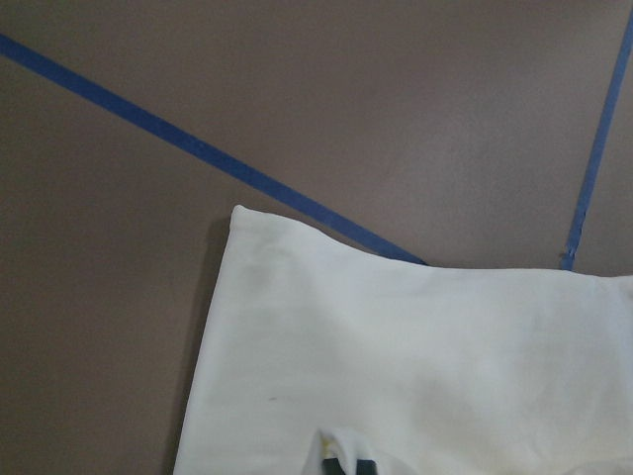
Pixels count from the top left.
The distance from the camera to the point at <139, 357> is 23.4 centimeters.
The camera is separated from the point at <560, 61> by 34.3 centimeters.
Going straight from the point at <139, 357> to the point at <411, 148> covers 20.2 centimeters.
